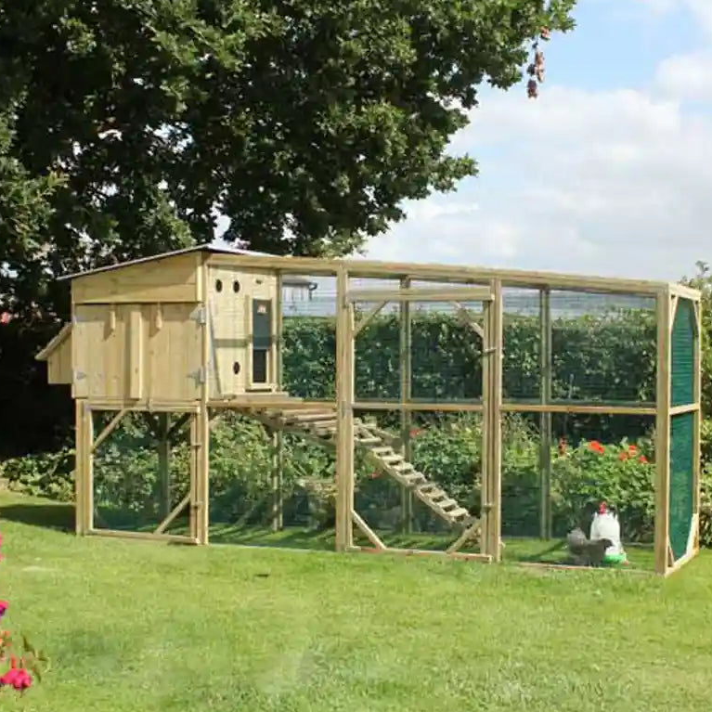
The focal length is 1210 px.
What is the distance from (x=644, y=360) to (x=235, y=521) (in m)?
4.00

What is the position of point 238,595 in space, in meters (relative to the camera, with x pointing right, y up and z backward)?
(-0.83, -1.68, -8.43)

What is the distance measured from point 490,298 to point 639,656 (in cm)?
373

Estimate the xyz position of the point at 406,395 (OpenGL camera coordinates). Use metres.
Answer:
(0.43, -0.34, -10.34)

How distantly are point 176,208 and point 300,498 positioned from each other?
579 centimetres

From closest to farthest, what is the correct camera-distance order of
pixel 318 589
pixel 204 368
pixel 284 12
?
pixel 318 589, pixel 204 368, pixel 284 12

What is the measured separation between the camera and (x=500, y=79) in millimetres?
16798

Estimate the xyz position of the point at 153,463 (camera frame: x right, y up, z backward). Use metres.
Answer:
(-1.88, -1.00, -11.19)

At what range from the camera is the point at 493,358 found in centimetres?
980

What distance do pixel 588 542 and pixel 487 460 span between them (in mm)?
1022

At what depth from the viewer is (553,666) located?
6529 millimetres

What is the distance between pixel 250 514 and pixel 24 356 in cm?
786

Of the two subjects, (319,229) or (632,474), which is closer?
(632,474)

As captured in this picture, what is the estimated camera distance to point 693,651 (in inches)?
275

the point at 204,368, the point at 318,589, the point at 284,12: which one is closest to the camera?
the point at 318,589

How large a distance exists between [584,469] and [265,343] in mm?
3184

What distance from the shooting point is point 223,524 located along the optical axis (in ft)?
36.3

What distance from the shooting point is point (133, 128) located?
15061 millimetres

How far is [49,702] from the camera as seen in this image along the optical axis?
5774mm

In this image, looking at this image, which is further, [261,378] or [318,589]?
[261,378]

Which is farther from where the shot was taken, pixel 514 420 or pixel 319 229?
pixel 319 229

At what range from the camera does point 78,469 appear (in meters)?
11.3

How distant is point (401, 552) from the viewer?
33.0ft
